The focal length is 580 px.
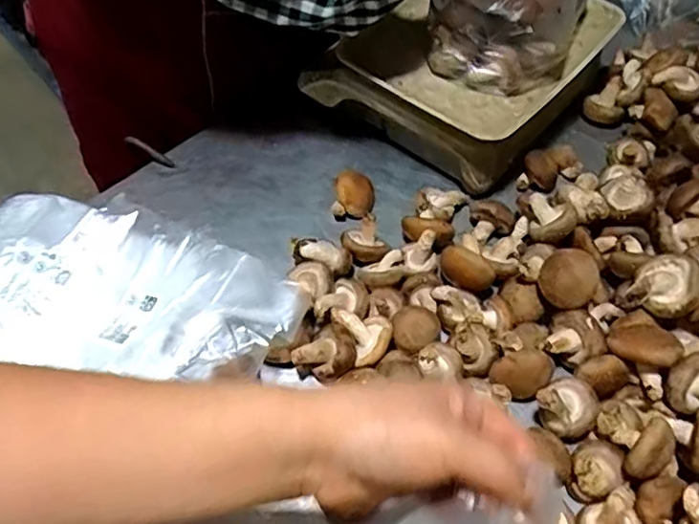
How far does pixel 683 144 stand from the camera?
655 mm

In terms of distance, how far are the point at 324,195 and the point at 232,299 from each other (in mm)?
180

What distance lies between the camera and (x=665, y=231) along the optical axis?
558mm

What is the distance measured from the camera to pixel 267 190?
0.63 meters

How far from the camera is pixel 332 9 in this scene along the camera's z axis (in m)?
0.51

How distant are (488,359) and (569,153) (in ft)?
0.90

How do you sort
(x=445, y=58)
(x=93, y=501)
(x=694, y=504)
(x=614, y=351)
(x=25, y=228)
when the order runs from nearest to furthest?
(x=93, y=501) → (x=694, y=504) → (x=614, y=351) → (x=25, y=228) → (x=445, y=58)

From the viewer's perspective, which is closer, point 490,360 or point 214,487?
point 214,487

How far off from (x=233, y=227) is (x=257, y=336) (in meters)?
0.17

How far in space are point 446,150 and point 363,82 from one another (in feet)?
0.39

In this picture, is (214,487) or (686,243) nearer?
(214,487)

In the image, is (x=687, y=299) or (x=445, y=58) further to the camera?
(x=445, y=58)

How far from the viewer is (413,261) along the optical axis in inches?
22.13

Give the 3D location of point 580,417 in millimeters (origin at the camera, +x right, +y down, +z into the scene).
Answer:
(185, 124, 467)

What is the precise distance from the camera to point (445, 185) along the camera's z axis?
0.64 m

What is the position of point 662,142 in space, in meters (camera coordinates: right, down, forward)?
(0.356, -0.135, 0.665)

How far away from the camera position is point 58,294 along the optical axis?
516 millimetres

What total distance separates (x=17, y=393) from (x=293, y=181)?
16.55 inches

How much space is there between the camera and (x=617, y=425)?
451mm

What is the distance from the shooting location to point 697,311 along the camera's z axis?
0.49 m

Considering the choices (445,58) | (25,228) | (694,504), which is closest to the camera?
(694,504)

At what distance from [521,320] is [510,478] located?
286 millimetres

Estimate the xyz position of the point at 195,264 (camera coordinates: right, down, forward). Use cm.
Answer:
(-13.6, 0.2, 51.6)
